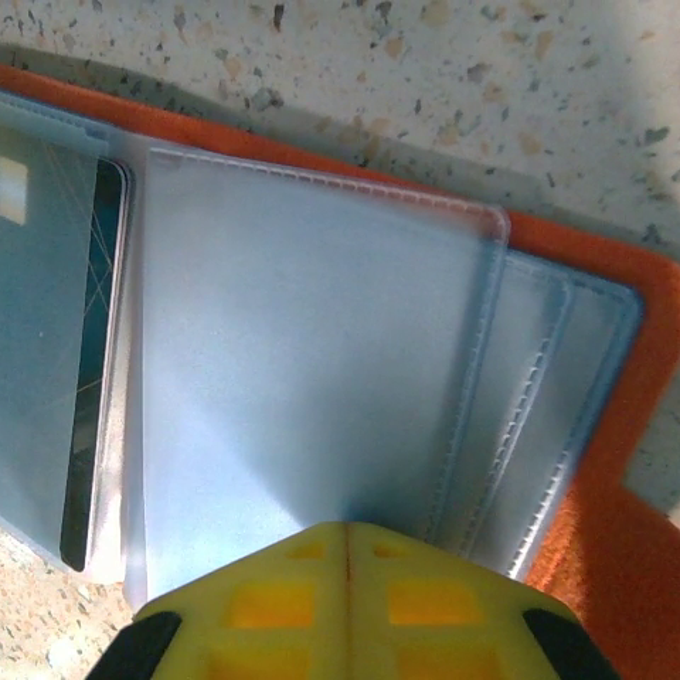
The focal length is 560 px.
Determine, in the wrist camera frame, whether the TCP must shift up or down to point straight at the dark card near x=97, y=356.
Up.
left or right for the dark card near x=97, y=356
Left.
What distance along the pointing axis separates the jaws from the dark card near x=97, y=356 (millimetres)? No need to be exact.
23 millimetres.
